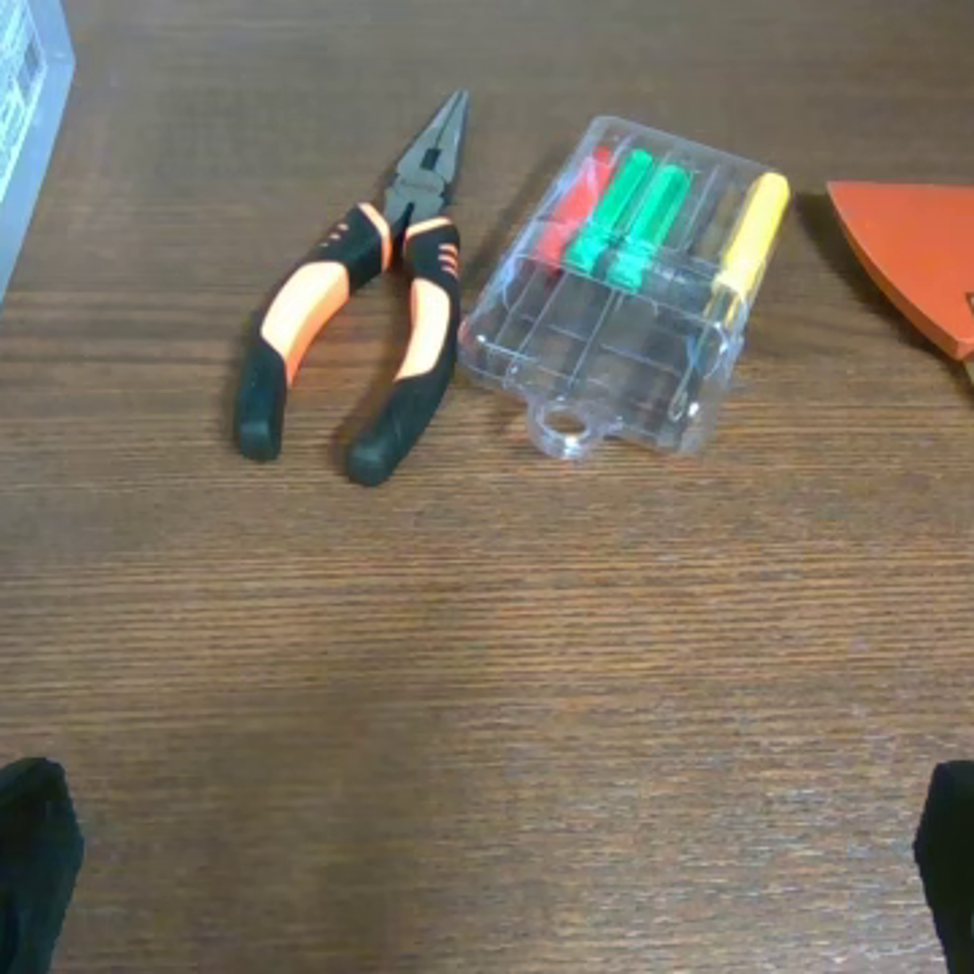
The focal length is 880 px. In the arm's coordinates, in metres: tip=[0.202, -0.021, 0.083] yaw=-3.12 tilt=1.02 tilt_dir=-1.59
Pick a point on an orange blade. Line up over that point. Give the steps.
Orange blade: at (948, 242)
Going straight down, the gripper lands at: (460, 927)
Gap right in the image ≈ 0.149 m
Gap up in the image ≈ 0.195 m
Image right, in the arm's axes = (cos(yaw), sin(yaw)) = (cos(-3.12), sin(-3.12)) = (-1.000, -0.022)
Image up, in the arm's axes = (-sin(yaw), cos(yaw)) = (0.022, -1.000)
Move = gap right × image right + gap up × image up = 0.149 × (-1.000, -0.022) + 0.195 × (0.022, -1.000) = (-0.145, -0.198) m
Goal = tip + move = (0.202, -0.021) + (-0.145, -0.198) = (0.057, -0.219) m
Length of the move = √((-0.145)² + (-0.198)²) = 0.245 m
Lined up before the move (within 0.02 m)? 0.245 ≥ 0.02, so no
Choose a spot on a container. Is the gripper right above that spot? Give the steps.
Container: at (604, 326)
Going straight down, the gripper lands at: (460, 927)
Gap right in the image ≈ 0.038 m
Gap up in the image ≈ 0.161 m
Image right, in the arm's axes = (cos(yaw), sin(yaw)) = (cos(-3.12), sin(-3.12)) = (-1.000, -0.022)
Image up, in the arm's axes = (-sin(yaw), cos(yaw)) = (0.022, -1.000)
Move = gap right × image right + gap up × image up = 0.038 × (-1.000, -0.022) + 0.161 × (0.022, -1.000) = (-0.034, -0.162) m
Goal = tip + move = (0.202, -0.021) + (-0.034, -0.162) = (0.168, -0.183) m
Length of the move = √((-0.034)² + (-0.162)²) = 0.166 m
Lined up (within 0.02 m)? 0.166 ≥ 0.02, so no
